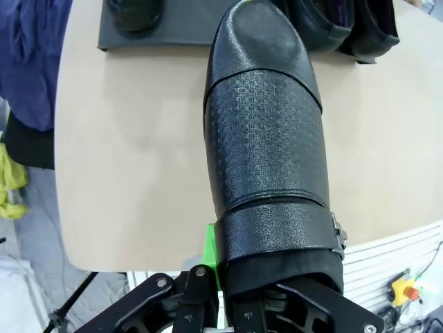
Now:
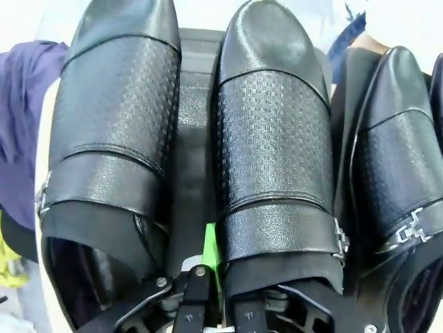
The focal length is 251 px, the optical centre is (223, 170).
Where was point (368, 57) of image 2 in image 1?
out of view
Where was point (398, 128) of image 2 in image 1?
out of view
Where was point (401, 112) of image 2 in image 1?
out of view
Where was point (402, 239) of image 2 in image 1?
out of view
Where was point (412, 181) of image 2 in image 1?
out of view
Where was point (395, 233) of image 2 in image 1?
out of view
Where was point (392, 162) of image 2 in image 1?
out of view
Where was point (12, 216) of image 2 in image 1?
[18, 119]
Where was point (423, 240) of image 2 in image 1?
out of view
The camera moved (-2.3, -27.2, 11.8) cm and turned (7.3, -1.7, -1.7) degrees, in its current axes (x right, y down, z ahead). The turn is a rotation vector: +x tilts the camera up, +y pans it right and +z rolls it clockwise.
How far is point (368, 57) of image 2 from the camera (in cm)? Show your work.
Match in image 1: out of view, so can't triangulate
Estimated depth ≈ 18.3 cm
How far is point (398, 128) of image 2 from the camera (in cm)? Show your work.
Match in image 1: out of view, so can't triangulate
Estimated depth ≈ 15.7 cm
